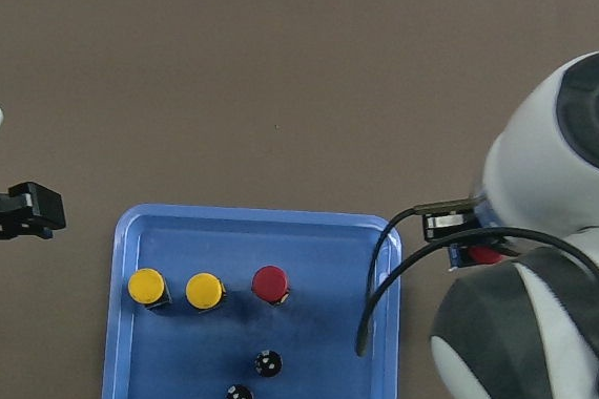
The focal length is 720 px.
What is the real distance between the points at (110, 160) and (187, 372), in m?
0.275
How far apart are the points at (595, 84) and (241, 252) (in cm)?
55.0
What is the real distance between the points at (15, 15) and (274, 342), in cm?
51.7
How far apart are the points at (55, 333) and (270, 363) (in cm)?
26.1
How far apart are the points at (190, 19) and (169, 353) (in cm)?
41.3
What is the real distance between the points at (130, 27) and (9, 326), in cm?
39.3
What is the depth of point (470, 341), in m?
0.373
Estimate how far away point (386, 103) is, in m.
0.882
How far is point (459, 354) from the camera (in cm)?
37.7
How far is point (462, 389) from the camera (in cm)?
38.5
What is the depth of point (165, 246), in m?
0.860
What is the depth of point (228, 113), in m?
0.885
